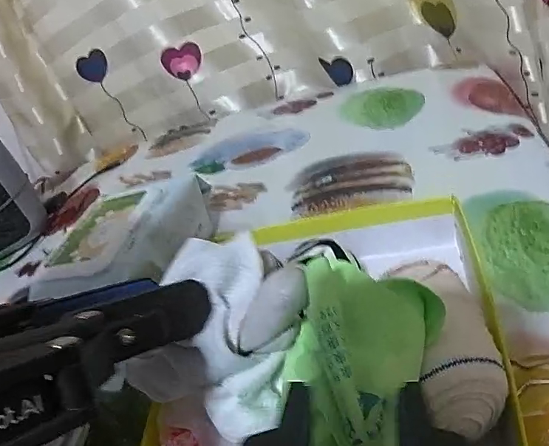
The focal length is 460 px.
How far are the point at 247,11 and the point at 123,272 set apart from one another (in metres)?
0.415

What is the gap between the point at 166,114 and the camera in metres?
0.588

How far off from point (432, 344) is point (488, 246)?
0.125 meters

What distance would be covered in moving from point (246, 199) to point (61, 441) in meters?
0.253

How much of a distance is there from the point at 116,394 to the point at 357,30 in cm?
47.0

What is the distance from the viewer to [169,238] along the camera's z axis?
11.17 inches

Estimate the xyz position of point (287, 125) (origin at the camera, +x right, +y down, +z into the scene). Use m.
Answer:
(0.011, -0.104, 0.475)

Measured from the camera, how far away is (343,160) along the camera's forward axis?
1.235ft

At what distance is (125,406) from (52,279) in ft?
0.290

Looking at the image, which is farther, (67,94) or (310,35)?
(67,94)

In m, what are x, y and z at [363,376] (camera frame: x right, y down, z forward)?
(0.025, 0.045, 0.126)

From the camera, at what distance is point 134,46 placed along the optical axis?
541mm

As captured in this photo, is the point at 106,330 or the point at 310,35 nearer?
the point at 106,330

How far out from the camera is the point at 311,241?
0.262 m

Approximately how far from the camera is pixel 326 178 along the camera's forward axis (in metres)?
0.362

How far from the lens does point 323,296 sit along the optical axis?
0.138 meters

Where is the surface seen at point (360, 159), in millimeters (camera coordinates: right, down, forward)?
(70, -53, 370)

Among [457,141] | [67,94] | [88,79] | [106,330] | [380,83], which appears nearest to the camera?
[106,330]

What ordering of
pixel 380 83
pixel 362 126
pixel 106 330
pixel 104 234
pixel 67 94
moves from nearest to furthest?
1. pixel 106 330
2. pixel 104 234
3. pixel 362 126
4. pixel 380 83
5. pixel 67 94

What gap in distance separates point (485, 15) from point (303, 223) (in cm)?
36.0

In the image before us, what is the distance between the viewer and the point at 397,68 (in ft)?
1.732

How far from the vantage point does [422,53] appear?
0.522m

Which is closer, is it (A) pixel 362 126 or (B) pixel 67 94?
(A) pixel 362 126
